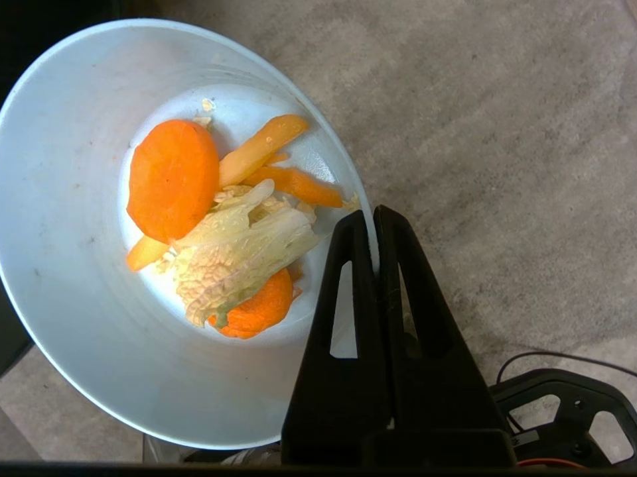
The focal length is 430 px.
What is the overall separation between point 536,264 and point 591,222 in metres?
0.112

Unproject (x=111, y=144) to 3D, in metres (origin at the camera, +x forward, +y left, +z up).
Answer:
(0.151, 0.072, 0.033)

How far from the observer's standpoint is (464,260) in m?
0.751

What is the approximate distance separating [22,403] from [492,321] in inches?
41.33

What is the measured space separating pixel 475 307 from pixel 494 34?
465mm

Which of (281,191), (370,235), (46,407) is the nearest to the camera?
(370,235)

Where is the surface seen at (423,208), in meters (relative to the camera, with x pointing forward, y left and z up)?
(0.745, -0.186, 0.054)

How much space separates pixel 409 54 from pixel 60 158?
668mm

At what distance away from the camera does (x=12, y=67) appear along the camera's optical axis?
0.348 meters

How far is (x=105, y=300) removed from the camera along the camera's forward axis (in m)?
0.153

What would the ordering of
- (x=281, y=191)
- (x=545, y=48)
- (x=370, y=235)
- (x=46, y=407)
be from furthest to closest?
1. (x=46, y=407)
2. (x=545, y=48)
3. (x=281, y=191)
4. (x=370, y=235)

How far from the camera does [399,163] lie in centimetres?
73.7

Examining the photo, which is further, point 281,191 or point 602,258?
point 602,258

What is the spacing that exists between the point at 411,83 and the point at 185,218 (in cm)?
65.3

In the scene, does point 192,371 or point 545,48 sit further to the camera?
point 545,48

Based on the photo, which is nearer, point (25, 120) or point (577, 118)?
point (25, 120)

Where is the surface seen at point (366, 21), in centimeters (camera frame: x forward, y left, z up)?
(70.0, -8.1, 36.0)

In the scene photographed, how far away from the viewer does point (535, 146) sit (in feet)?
2.265

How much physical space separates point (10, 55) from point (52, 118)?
293 millimetres

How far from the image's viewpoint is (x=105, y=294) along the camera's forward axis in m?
0.154

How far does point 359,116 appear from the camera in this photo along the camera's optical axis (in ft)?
2.404

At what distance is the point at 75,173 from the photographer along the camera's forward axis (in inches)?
5.73

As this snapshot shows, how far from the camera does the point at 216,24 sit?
0.737 metres
